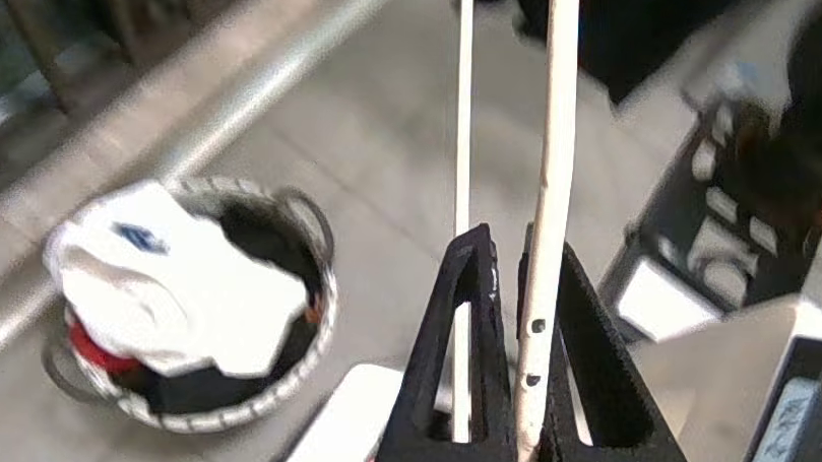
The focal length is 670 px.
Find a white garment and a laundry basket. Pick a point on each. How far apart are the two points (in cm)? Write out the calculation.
White garment: at (183, 297), depth ≈ 83.2 cm
Laundry basket: at (224, 418), depth ≈ 89.9 cm
Offset across the image ≈ 17.0 cm
Depth offset = 89.9 − 83.2 = 6.7 cm
Distance = √(offset across the image² + depth offset²) = √(17.0² + 6.7²) = 18.3 cm
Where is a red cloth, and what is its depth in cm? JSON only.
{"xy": [91, 353], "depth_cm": 87.2}
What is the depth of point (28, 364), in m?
1.130
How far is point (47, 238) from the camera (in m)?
0.957
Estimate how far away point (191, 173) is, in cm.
126.6
